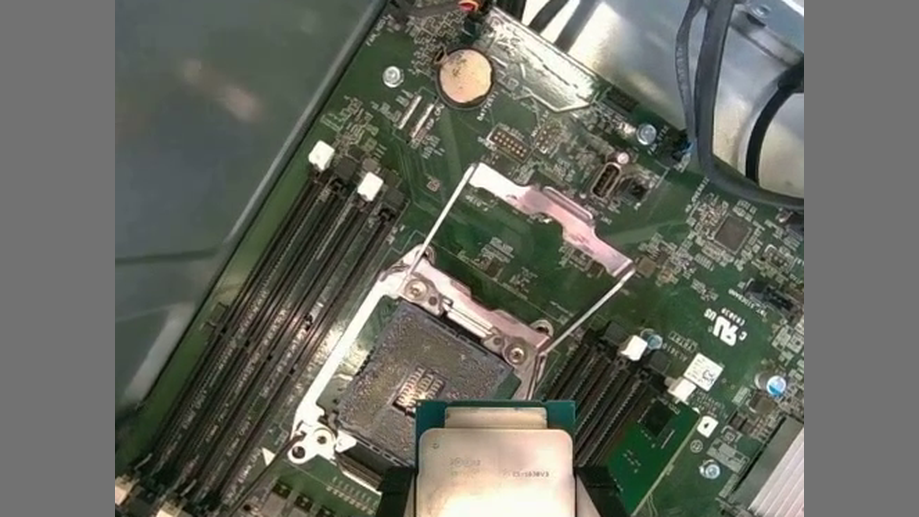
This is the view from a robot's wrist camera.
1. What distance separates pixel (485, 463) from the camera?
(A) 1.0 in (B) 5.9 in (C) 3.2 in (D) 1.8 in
B
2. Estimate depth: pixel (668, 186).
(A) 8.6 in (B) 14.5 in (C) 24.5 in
A
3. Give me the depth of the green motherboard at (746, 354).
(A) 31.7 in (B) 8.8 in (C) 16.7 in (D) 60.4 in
B
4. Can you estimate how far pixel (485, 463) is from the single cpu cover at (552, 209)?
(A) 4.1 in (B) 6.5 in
A
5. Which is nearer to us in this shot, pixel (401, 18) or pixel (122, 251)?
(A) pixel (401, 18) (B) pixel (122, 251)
B
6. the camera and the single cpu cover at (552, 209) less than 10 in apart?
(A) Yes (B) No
A
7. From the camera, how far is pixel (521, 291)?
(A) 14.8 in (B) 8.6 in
B
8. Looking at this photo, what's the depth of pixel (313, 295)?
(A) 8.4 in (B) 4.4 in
A
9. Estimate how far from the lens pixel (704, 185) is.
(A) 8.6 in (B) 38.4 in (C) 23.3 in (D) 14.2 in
A
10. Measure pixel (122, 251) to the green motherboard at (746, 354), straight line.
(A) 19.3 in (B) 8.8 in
B
